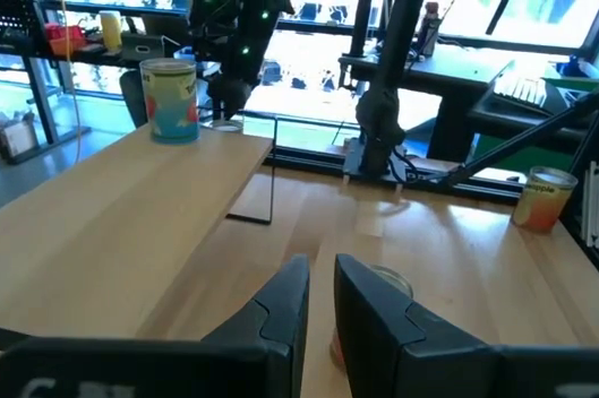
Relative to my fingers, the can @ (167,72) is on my left.
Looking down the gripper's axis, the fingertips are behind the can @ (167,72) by 36 cm.
